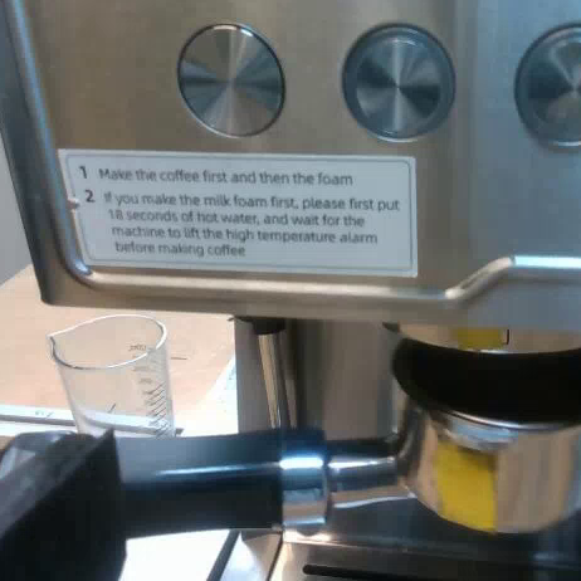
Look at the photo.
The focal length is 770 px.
(1) Could you tell me how long the printed instruction label @ (336,215) is in the real world in mm? Format: JSON
Solution: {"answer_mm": 70}
